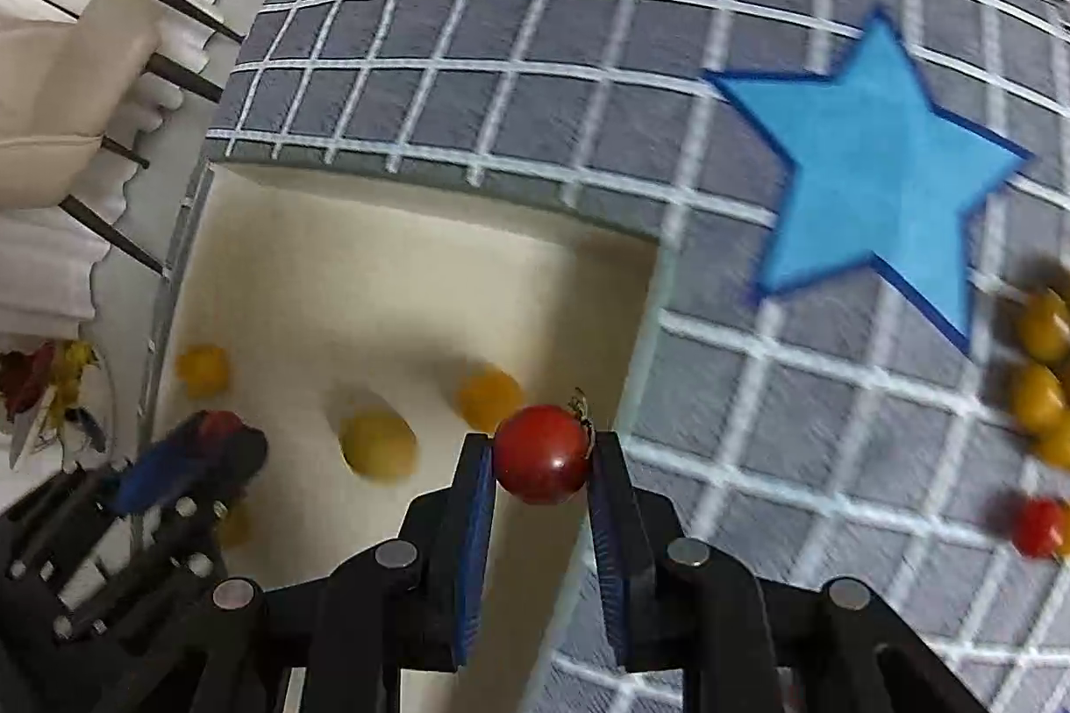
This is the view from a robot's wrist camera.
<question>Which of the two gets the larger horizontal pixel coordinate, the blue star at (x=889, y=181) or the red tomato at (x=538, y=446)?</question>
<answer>the blue star</answer>
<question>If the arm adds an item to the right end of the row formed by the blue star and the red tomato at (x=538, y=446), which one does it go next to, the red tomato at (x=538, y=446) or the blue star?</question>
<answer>the blue star</answer>
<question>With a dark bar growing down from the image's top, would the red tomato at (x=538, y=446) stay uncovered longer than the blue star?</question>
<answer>yes</answer>
